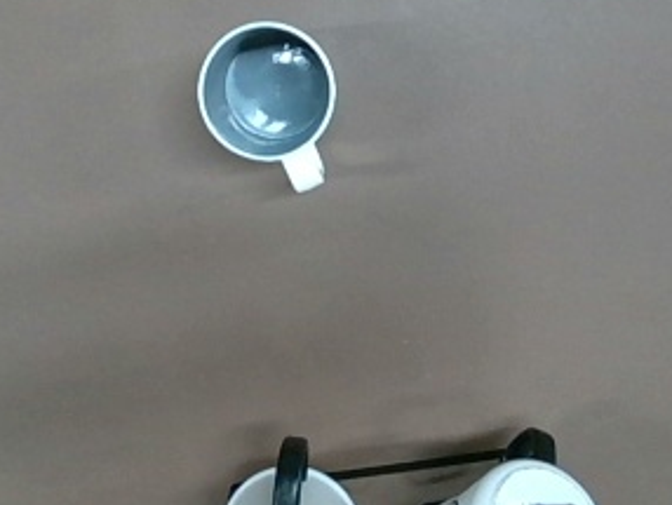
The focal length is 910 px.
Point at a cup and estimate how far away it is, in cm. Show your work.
Position in the image: (264, 78)
Endpoints: (241, 156), (312, 40)
Apparent size = sqrt((312 - 241)^2 + (156 - 40)^2) = 136 px
Actual size: about 8.9 cm
Distance = focal length * actual size / apparent size = 910 * 8.9 / 136 = 59.6 cm
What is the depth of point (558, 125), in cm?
63.0
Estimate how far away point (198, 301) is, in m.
0.656
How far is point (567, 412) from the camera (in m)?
0.658
